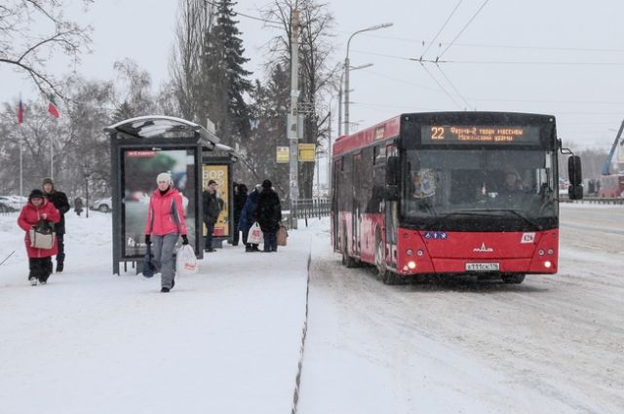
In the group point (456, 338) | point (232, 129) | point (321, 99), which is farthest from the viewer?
point (232, 129)

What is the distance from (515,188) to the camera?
14.6 meters

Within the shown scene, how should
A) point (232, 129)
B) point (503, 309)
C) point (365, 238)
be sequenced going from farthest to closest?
point (232, 129) → point (365, 238) → point (503, 309)

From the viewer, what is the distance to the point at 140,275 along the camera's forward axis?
54.2ft

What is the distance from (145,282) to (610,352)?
8.16m

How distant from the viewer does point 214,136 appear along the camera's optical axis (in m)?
17.3

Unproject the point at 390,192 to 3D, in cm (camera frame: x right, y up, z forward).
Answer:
(117, 22, 1469)

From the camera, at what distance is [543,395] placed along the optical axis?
6855mm

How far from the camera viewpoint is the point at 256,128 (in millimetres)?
71688

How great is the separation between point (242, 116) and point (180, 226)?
54807mm

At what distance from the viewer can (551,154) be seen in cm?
1480

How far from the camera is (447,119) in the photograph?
14805 mm

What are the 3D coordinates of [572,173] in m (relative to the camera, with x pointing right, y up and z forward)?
(3.82, 0.49, 14.38)

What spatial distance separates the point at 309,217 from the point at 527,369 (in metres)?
42.4

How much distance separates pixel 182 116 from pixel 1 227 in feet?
48.4

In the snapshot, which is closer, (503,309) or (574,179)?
(503,309)

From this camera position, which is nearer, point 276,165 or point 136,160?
point 136,160

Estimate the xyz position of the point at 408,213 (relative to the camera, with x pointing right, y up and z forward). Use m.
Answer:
(1.43, -0.10, 14.59)

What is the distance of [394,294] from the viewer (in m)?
14.4

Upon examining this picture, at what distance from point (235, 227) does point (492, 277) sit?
12.9 m

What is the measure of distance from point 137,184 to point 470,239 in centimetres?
553

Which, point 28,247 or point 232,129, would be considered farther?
point 232,129

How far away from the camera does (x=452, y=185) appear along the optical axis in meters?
14.6
